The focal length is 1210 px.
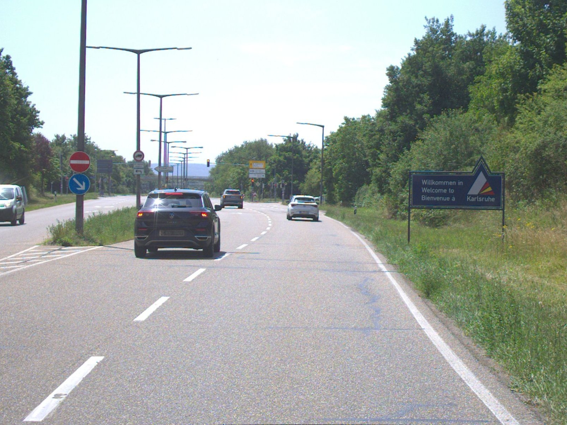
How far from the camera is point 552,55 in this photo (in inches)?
1991

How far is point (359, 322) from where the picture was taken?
554 inches

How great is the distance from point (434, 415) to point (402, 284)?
38.1 feet

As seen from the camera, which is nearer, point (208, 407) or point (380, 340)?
point (208, 407)

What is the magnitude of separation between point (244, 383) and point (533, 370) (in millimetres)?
2345

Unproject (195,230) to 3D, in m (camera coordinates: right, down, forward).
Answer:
(-1.89, 0.38, 26.13)

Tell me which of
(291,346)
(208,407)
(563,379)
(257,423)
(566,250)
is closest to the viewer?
(257,423)

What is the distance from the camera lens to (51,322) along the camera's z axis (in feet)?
45.6

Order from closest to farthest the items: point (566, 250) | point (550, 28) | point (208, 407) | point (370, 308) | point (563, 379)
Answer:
point (208, 407)
point (563, 379)
point (370, 308)
point (566, 250)
point (550, 28)

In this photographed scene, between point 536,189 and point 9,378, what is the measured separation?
135 ft

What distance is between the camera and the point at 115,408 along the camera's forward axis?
8372mm

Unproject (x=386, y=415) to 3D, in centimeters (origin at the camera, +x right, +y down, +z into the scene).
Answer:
(71, 138, 830)

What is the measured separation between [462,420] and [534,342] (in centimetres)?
349

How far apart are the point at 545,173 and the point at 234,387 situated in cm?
3867

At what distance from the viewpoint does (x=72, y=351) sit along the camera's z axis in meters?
11.5

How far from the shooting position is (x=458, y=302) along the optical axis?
15.5 metres

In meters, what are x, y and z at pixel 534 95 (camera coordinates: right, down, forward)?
(10.11, -4.70, 48.69)

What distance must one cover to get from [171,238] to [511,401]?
58.6ft

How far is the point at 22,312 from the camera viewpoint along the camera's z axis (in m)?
15.0

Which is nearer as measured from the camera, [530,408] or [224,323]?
[530,408]

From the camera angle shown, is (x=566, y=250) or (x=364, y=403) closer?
(x=364, y=403)

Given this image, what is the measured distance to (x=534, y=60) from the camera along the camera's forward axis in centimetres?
5248

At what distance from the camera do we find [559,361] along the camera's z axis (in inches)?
387
